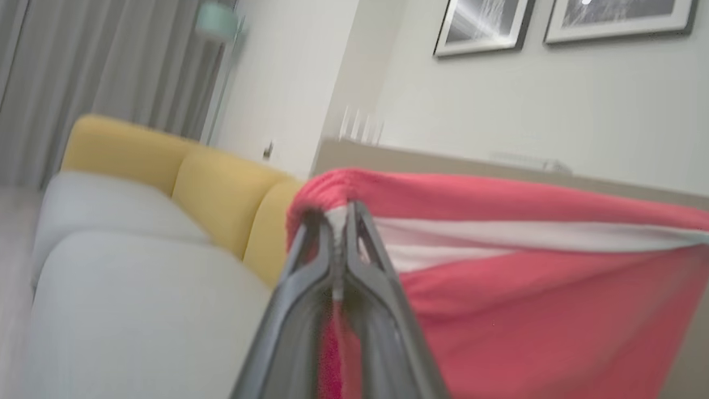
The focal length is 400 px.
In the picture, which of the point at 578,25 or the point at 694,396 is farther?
the point at 578,25

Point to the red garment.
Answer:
[544,325]

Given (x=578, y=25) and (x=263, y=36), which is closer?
(x=578, y=25)

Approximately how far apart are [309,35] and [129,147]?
1255 millimetres

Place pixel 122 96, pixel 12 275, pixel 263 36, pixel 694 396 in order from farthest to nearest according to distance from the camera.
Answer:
1. pixel 122 96
2. pixel 263 36
3. pixel 12 275
4. pixel 694 396

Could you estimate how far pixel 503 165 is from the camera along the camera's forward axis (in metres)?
1.09

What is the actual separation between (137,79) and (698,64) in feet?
10.81

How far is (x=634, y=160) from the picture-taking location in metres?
1.04

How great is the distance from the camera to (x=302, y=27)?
2218mm

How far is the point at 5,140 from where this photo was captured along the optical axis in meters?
2.54

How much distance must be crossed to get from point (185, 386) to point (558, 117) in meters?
1.21

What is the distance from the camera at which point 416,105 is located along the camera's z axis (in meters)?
1.72

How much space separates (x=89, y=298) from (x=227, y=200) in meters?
0.97

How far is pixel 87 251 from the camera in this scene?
992 mm

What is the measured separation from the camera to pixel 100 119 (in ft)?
7.34

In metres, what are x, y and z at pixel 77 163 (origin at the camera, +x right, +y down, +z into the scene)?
(-1.593, -0.203, 2.166)

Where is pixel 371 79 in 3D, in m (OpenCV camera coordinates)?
(0.079, -0.585, 1.916)

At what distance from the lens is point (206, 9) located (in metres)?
2.73
